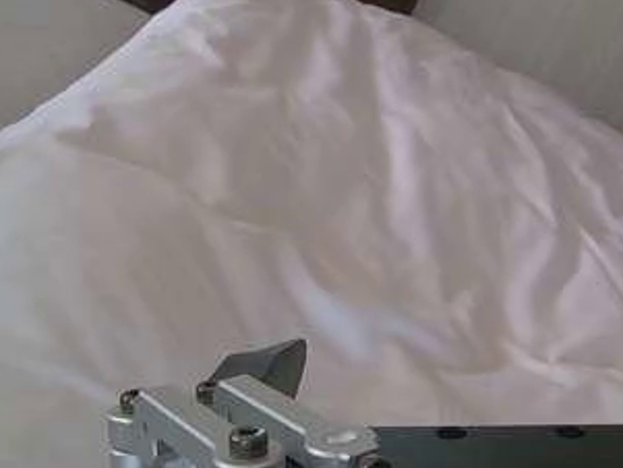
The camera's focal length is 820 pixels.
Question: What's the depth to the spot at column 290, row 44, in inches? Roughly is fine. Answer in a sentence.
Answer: Looking through the camera, the spot at column 290, row 44 is about 38 in away.

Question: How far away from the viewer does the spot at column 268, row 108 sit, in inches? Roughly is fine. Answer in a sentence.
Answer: Relative to the camera, the spot at column 268, row 108 sits at a depth of 28 in.

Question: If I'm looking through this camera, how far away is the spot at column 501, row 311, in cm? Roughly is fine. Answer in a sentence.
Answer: From where the picture was taken, the spot at column 501, row 311 is about 60 cm away.

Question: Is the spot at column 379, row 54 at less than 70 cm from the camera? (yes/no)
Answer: No

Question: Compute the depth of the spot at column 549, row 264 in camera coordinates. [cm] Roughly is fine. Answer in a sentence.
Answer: The depth of the spot at column 549, row 264 is 70 cm.

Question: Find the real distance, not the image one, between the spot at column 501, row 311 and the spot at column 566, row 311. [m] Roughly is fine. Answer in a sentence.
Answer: A string stretched from the spot at column 501, row 311 to the spot at column 566, row 311 would measure 0.06 m.

